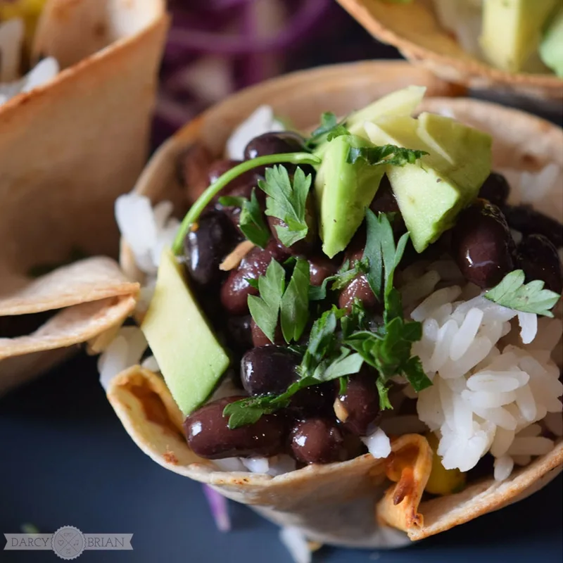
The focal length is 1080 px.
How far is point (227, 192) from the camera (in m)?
0.151
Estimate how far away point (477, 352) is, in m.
0.137
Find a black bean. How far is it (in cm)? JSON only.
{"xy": [228, 440], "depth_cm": 13.6}
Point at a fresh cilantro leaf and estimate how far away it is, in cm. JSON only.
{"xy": [381, 254], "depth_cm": 13.5}
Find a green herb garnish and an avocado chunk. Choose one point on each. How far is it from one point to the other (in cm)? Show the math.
Green herb garnish: at (229, 178), depth ~ 14.7 cm
Avocado chunk: at (181, 339), depth ~ 14.4 cm
Offset in the image plane ~ 2.3 cm
Depth offset = 14.7 - 14.4 = 0.3 cm
Distance = sqrt(offset in the image plane**2 + depth offset**2) = sqrt(2.3**2 + 0.3**2) = 2.3 cm
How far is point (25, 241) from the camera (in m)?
0.176
